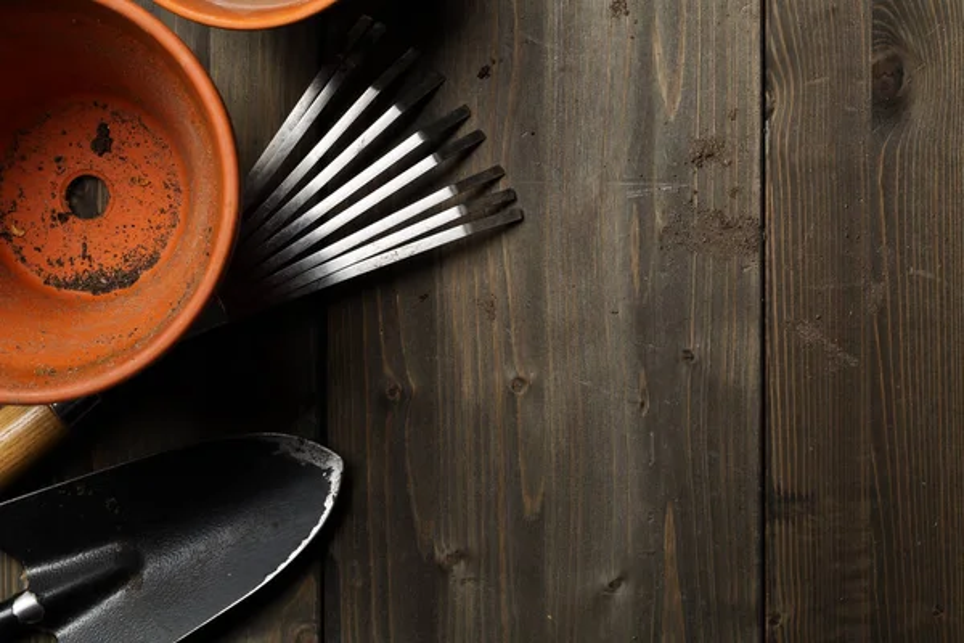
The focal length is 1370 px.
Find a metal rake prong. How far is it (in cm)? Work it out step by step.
Location: (399, 238)
Opposite edges: (270, 290), (514, 193)
Size in pixels = sqrt((514 - 270)**2 + (290 - 193)**2) = 263 px
Physical size ~ 8.4 cm
Depth = focal length * physical size / size in pixels = 1370 * 8.4 / 263 = 43.8 cm
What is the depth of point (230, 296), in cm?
43.4
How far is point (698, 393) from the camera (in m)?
0.449
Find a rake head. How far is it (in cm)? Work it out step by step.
Location: (357, 182)
Opposite edges: (222, 307), (466, 108)
Size in pixels = sqrt((466 - 222)**2 + (307 - 108)**2) = 315 px
Physical size ~ 10.1 cm
Depth = focal length * physical size / size in pixels = 1370 * 10.1 / 315 = 43.9 cm
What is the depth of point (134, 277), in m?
0.438
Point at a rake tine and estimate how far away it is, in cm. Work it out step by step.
Location: (407, 251)
Opposite edges: (265, 303), (519, 209)
Size in pixels = sqrt((519 - 265)**2 + (303 - 209)**2) = 271 px
Physical size ~ 8.7 cm
Depth = focal length * physical size / size in pixels = 1370 * 8.7 / 271 = 44.0 cm
